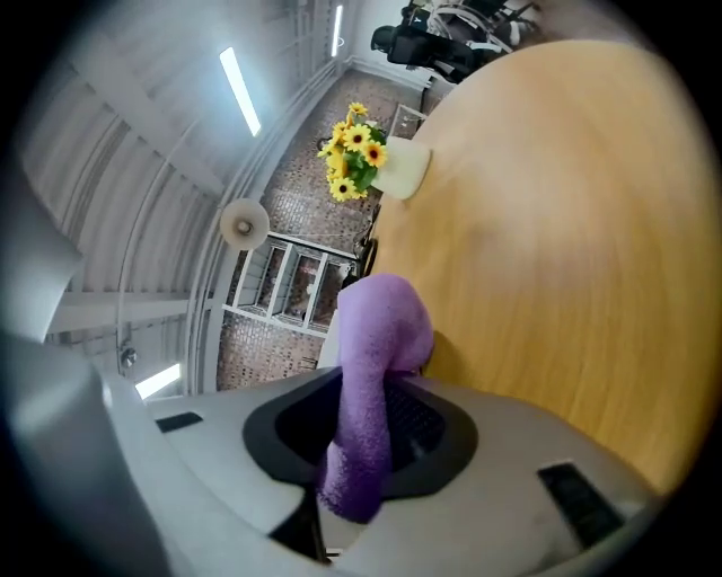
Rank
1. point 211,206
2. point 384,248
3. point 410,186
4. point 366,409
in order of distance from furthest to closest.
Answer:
point 211,206 > point 384,248 > point 410,186 > point 366,409

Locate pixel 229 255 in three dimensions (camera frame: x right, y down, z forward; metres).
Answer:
(-2.080, -0.441, 2.266)

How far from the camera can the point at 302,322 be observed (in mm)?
2388

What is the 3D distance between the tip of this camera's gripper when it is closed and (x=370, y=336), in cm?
2.7

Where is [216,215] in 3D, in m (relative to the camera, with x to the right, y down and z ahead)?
(-1.937, -0.898, 1.763)

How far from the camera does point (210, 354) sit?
2138 millimetres

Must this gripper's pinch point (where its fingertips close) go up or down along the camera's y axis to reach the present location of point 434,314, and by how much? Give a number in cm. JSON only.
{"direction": "up", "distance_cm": 2.4}

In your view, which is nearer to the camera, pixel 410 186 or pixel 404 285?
pixel 404 285

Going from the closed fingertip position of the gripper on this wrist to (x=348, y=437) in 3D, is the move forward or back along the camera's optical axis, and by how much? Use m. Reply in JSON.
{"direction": "back", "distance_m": 0.028}

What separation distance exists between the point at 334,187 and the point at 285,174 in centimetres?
309.0

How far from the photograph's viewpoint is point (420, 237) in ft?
0.73

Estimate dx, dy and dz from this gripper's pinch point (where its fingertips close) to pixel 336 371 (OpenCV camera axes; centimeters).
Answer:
(-0.8, -0.2, -1.5)

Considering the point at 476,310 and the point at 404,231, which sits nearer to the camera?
the point at 476,310

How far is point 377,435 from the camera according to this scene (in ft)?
0.26

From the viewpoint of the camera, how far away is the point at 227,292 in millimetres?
2251

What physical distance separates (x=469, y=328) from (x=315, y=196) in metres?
2.97

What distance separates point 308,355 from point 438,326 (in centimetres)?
270.2

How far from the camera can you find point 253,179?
2329mm

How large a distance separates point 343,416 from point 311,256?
2.57 m

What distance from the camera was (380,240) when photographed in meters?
0.46

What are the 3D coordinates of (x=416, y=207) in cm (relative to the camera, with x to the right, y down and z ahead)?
(9.0, -12.4, 25.9)

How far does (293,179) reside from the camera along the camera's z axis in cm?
251.2

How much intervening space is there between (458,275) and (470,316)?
3.8cm

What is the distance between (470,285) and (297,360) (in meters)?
2.81

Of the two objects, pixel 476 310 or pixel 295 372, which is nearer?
pixel 476 310

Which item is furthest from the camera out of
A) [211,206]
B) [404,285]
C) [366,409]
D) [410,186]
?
[211,206]

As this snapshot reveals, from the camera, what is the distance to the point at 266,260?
7.707 ft
